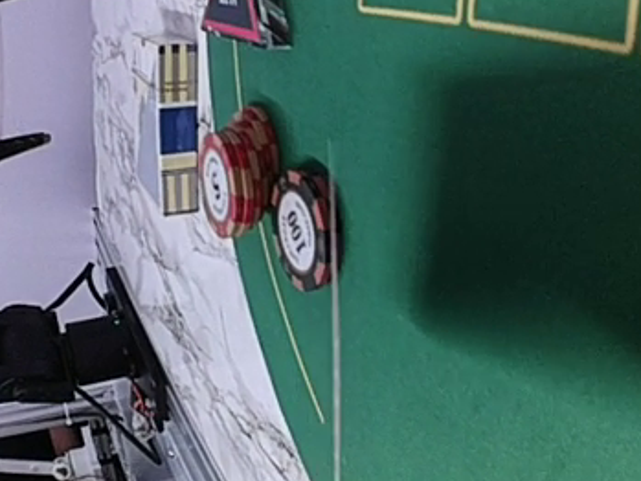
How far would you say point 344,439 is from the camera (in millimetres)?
216

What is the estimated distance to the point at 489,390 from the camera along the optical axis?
0.14 m

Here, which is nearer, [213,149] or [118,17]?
[213,149]

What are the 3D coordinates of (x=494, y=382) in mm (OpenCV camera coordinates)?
(40, 33, 141)

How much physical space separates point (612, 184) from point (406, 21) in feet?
0.23

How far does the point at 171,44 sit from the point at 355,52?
0.15m

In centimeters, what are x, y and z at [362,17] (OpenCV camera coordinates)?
(1.1, -6.0, 16.4)

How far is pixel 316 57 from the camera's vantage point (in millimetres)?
191

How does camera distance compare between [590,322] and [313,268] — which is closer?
[590,322]

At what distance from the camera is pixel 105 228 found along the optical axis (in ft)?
2.16

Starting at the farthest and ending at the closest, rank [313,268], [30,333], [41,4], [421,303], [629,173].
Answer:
[41,4] > [30,333] > [313,268] > [421,303] > [629,173]

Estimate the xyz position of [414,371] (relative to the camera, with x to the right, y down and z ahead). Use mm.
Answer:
(26, 36, 170)

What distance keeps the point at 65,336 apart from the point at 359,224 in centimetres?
46.2

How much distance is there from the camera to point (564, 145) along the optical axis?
0.368ft

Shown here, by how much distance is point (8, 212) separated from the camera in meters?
0.69

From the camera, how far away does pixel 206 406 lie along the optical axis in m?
0.39

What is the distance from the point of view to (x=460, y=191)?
14.2 cm

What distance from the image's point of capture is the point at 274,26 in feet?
0.66

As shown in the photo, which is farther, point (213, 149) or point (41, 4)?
point (41, 4)

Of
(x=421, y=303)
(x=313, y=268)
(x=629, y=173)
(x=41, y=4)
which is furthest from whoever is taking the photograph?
(x=41, y=4)

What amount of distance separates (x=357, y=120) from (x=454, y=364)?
7.2cm

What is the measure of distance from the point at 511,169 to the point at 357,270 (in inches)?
2.88

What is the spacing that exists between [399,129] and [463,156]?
26mm
